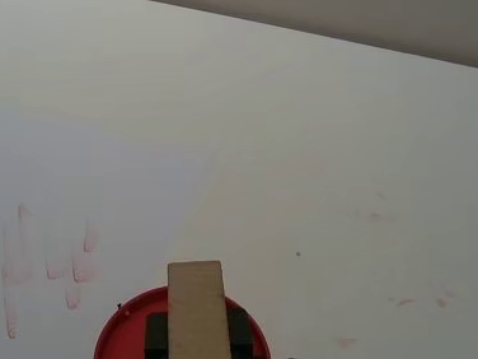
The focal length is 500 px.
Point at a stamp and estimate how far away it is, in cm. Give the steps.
Location: (198, 329)
Edge pixels: (169, 346), (231, 344)
Apparent size = √((231 - 169)² + (346 - 344)²) = 62 px
True size ≈ 1.8 cm
Depth = focal length · true size / apparent size = 500 · 1.8 / 62 = 14.5 cm
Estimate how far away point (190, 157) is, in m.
0.277
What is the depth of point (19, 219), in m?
0.240
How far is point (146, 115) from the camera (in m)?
0.302
